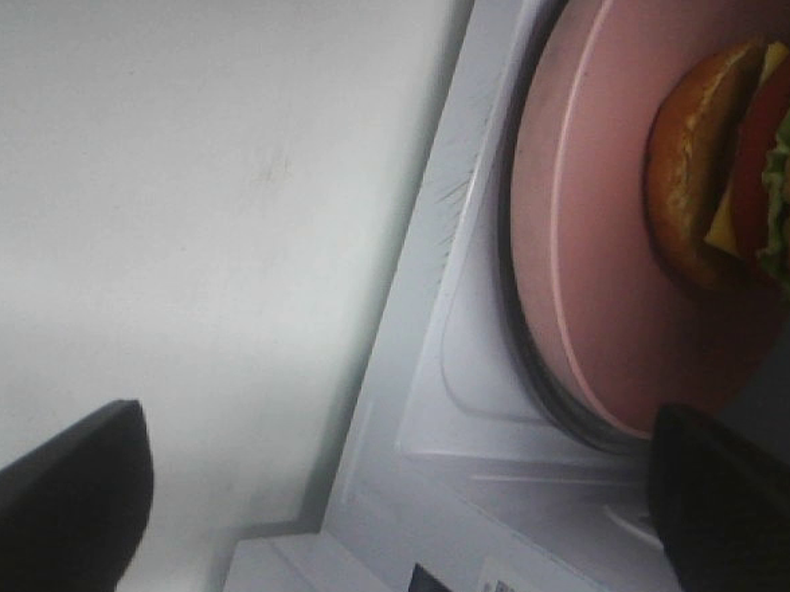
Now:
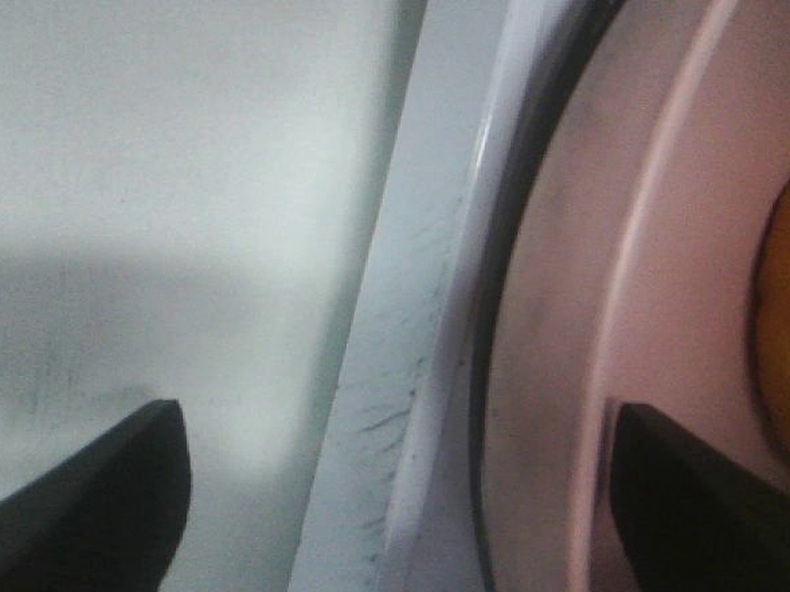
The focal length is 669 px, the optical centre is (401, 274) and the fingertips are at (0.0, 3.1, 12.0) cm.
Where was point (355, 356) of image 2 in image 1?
[434, 164]
